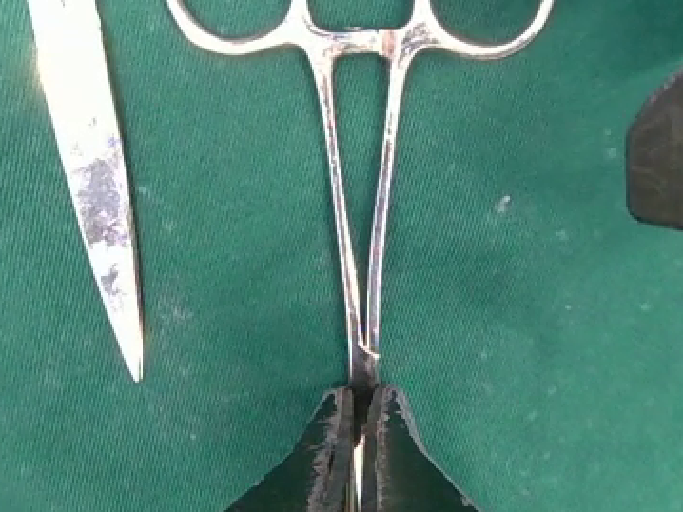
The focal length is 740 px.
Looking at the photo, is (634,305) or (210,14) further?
(634,305)

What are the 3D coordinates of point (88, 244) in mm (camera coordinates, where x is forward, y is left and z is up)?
(133, 44, 2)

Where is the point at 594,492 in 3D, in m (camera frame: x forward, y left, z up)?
(0.160, -0.057, -0.053)

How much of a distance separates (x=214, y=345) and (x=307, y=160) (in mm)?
39

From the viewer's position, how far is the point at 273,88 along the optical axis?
0.130m

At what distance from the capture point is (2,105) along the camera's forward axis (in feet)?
0.413

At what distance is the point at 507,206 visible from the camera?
0.140 metres

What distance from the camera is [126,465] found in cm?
14.5

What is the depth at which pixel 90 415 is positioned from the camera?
142 mm

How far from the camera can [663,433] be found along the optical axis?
0.158 meters

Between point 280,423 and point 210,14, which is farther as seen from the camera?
point 280,423

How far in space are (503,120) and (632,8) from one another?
3.1 centimetres

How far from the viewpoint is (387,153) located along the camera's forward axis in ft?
0.440

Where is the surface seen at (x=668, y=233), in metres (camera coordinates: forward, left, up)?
(0.145, -0.067, 0.005)

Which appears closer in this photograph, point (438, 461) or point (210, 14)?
point (210, 14)

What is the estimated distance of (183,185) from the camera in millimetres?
133

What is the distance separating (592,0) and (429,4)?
31mm

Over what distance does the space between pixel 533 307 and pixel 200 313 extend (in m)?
0.065

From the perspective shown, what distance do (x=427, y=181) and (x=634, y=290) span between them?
50 millimetres

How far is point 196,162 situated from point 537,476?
0.316ft

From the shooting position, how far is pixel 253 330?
14.1 centimetres
